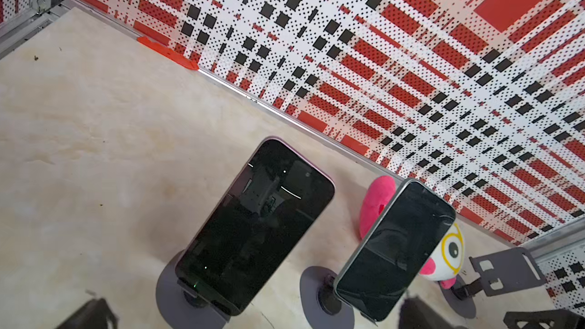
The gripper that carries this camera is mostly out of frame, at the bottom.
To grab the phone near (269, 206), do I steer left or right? Looks like right.
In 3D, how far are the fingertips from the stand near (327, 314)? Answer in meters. My estimate: 0.341 m.
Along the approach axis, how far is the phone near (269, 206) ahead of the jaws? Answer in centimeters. 13.8 cm.
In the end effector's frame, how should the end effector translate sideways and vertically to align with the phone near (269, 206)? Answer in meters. Move 0.016 m right and 0.067 m down.
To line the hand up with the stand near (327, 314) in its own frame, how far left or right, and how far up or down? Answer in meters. It's 0.096 m right and 0.265 m down.
